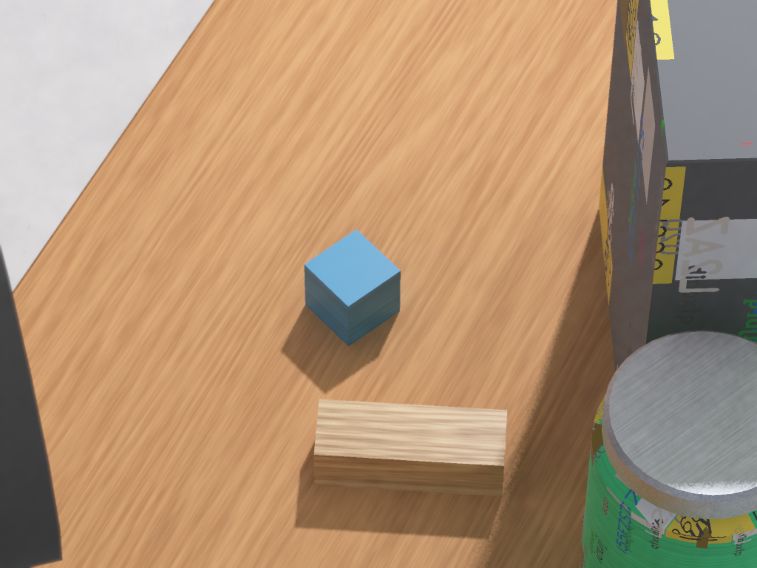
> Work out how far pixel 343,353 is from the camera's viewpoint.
1.42 meters.
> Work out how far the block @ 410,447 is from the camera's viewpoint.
1.37 meters.
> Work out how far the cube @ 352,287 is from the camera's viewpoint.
1.41 meters.
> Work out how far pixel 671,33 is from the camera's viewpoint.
1.23 meters.
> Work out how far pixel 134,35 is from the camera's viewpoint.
2.51 meters.
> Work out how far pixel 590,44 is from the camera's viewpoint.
1.53 meters.
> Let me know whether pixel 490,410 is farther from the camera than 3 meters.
No.
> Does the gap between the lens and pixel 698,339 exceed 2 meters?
No.
